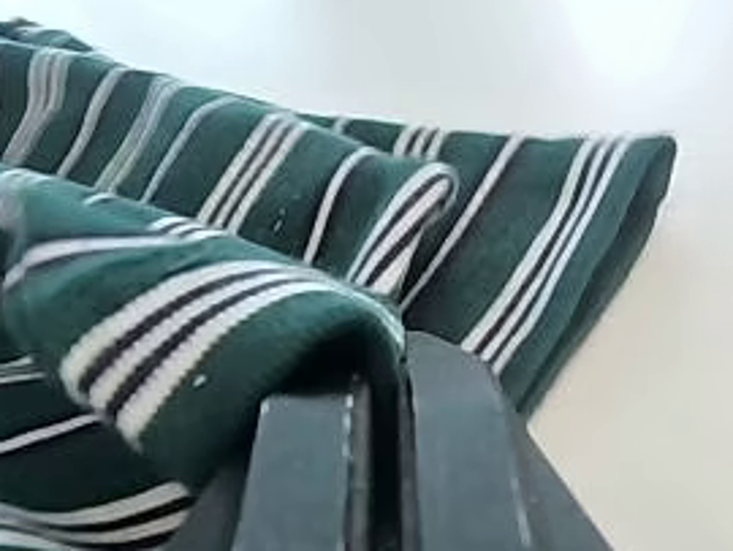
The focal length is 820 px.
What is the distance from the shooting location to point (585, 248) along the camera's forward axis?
0.14 m

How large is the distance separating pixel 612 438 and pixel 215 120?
12.1cm

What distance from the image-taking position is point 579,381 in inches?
4.81

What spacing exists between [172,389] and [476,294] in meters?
0.07

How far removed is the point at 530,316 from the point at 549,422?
20mm

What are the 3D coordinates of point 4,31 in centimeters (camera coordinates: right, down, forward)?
(-11.8, -7.9, 27.4)

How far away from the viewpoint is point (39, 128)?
0.748 ft

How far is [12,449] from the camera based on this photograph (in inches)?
4.97

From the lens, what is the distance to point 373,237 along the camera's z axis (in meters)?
0.15

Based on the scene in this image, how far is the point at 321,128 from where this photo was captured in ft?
0.58

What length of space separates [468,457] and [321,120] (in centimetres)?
12.4

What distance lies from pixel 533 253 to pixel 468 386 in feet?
0.22

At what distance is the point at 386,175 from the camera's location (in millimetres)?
160

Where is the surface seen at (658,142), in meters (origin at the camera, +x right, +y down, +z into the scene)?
(0.051, -0.023, 0.148)

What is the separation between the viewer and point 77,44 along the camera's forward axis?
0.26 m

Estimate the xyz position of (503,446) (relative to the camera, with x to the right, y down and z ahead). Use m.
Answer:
(0.012, 0.015, 0.070)

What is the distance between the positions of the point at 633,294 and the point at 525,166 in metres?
0.04

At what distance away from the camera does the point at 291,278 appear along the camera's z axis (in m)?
0.09
